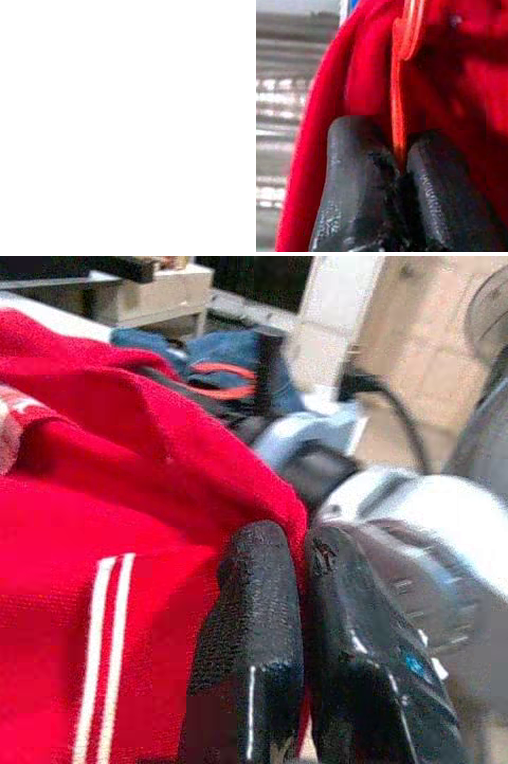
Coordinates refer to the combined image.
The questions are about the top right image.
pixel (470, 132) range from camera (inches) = 4.2
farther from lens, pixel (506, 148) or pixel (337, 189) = pixel (506, 148)
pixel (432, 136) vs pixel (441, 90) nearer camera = pixel (432, 136)
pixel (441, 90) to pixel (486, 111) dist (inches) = 0.6
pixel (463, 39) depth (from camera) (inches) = 4.4
